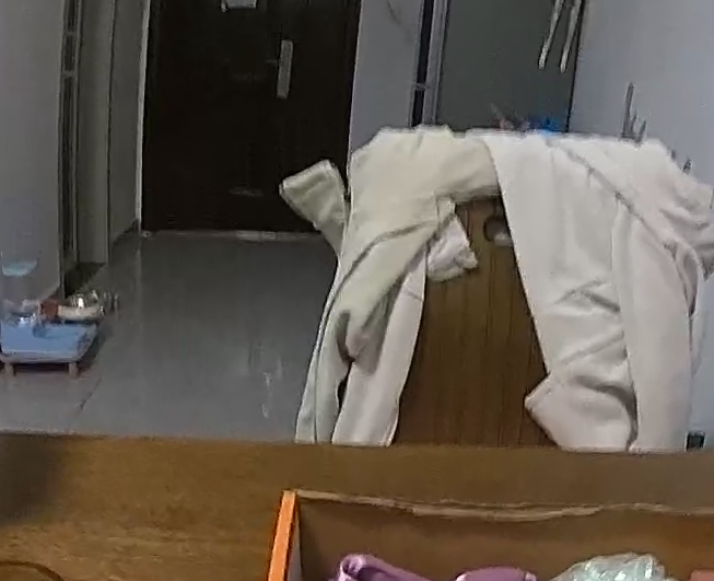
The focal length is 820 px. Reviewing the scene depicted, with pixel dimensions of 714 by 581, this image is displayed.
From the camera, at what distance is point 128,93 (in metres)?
4.31

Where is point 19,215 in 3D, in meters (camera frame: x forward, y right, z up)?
(2.821, -1.237, 0.310)

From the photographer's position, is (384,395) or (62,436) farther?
(384,395)

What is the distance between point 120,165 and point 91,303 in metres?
1.55

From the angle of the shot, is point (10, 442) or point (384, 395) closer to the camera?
point (10, 442)

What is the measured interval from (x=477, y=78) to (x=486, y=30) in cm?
18.3

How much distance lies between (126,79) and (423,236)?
3.62 m

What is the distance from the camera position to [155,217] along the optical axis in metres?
4.67

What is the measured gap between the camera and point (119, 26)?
13.163ft

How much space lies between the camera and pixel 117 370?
8.757ft

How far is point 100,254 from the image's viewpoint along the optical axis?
3955mm

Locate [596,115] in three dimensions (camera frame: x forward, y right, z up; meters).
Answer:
(2.644, 0.788, 0.609)

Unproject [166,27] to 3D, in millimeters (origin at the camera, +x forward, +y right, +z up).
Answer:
(4410, -1092, 1508)

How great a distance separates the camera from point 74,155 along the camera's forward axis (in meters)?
3.63

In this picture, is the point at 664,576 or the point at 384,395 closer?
the point at 664,576

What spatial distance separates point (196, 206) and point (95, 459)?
4.26m

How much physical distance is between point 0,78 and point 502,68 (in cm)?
175.0

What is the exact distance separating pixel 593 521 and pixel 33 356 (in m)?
2.51

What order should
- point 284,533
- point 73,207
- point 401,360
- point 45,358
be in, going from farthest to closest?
point 73,207
point 45,358
point 401,360
point 284,533

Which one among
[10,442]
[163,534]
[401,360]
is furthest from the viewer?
[401,360]

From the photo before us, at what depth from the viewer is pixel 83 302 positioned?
300.9 centimetres

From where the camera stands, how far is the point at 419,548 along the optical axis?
1.205ft

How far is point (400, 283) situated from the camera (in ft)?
3.43
